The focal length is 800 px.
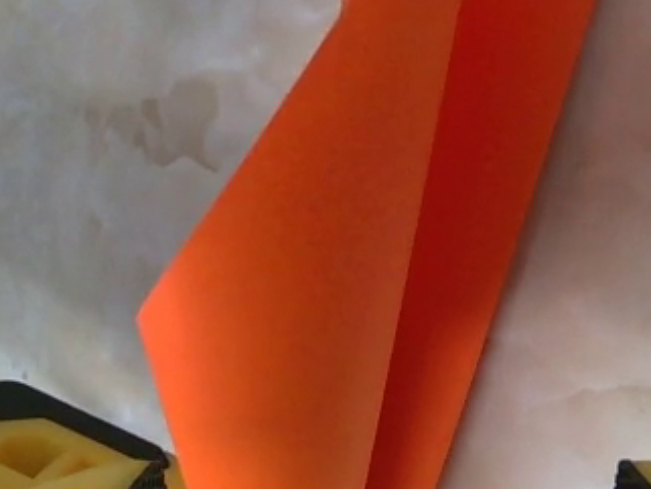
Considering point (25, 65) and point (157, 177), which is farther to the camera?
point (25, 65)

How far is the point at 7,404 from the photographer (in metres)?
0.158

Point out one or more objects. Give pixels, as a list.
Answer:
- folded paper (398, 272)

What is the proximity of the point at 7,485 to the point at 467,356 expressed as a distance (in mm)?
85

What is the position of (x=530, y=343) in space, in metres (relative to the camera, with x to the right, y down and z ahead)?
(0.040, 0.019, 0.153)

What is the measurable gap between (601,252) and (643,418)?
30mm

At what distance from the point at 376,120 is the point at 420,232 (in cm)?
6.0

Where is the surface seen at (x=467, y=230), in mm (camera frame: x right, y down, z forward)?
(28, -3, 156)

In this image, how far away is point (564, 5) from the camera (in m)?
0.143

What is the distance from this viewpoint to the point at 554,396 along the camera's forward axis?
14.9 cm

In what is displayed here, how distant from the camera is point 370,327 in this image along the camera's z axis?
114mm

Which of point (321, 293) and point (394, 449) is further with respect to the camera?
point (394, 449)

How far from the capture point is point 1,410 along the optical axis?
156 mm

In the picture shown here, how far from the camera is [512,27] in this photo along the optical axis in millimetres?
149

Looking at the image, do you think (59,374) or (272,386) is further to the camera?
(59,374)

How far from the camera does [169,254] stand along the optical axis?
24.1cm

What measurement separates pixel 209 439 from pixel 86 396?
0.553 ft

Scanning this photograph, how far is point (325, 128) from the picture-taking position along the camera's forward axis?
0.103 metres
